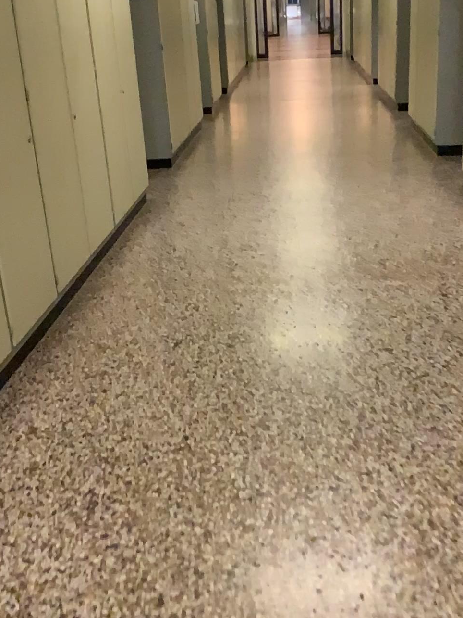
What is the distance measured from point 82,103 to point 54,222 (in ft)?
2.91

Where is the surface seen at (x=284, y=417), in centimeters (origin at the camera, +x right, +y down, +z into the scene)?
(21, 41, 295)

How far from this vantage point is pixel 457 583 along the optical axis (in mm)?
2073

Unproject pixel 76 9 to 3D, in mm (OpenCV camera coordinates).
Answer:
(-866, -1663, 4215)

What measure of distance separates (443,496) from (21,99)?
7.98 ft

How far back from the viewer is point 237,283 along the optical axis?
4315 mm

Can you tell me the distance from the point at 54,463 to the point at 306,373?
1106mm

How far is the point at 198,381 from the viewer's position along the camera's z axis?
3274 millimetres

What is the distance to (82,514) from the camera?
8.14 ft

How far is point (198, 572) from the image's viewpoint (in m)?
2.20

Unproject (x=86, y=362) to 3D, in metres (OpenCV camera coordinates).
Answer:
(-0.65, 0.24, 3.52)

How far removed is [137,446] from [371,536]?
0.96m

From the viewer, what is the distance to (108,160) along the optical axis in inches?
194

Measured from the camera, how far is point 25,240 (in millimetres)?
3461

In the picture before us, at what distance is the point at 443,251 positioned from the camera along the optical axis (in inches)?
182

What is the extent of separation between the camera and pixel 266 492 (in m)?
2.52
